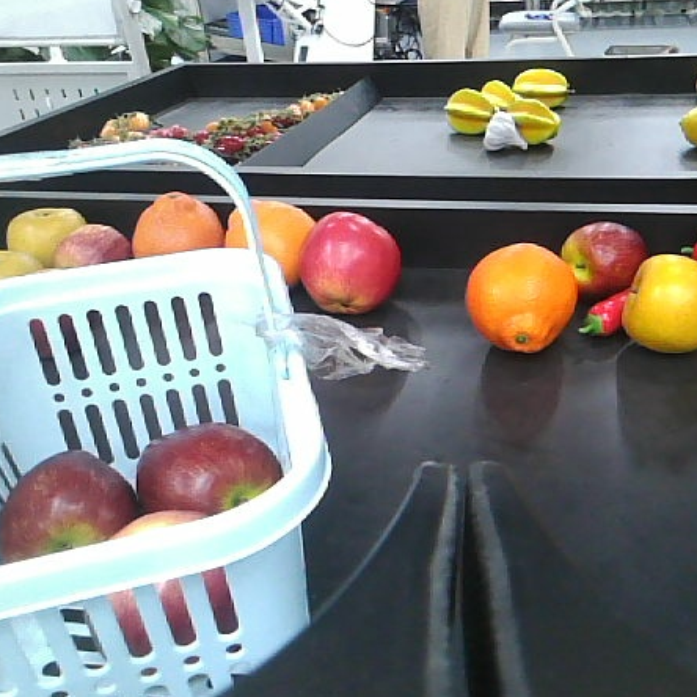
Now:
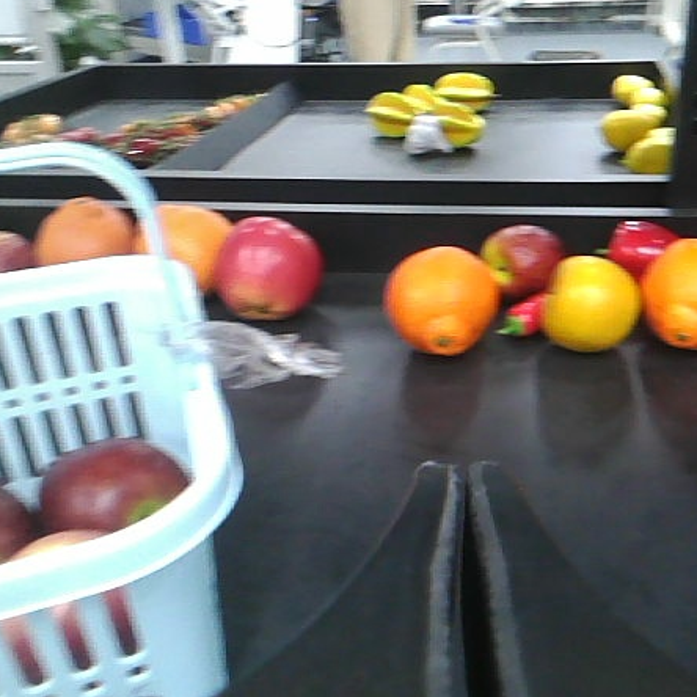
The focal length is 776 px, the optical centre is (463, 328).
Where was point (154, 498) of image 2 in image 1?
[247, 483]
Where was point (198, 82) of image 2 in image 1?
[279, 80]
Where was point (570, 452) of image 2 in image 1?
[652, 454]
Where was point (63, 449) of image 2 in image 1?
[160, 433]
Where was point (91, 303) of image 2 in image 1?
[186, 294]
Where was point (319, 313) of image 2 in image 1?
[399, 307]
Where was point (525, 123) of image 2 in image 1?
[603, 119]
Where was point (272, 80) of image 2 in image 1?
[350, 78]
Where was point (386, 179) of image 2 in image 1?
[464, 176]
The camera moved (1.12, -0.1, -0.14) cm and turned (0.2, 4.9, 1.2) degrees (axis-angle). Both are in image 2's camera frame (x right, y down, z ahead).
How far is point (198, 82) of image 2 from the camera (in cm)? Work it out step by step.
Same point in image 1: (279, 80)
Lens distortion: small
Corrected for the turn = (279, 80) rotated by (-0.2, -4.9, -1.2) degrees = (202, 82)
Disparity in x = 202 - 198 = 4 px, too small to triangulate
Depth by eye ≈ 158.2 cm
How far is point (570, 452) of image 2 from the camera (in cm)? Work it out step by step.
Same point in image 1: (652, 454)
Lens distortion: small
Corrected for the turn = (652, 454) rotated by (-0.2, -4.9, -1.2) degrees = (586, 451)
Disparity in x = 586 - 570 = 16 px
Pixels from centre = 586 - 463 = 123 px
Depth = (focal length × move right - pixels from centre × move ahead) / disparity = (776 × 1.12 - 123 × (-0.14)) / 16 = (869.12 - (-17.22)) / 16 = 886.34 / 16 = 55.4 cm
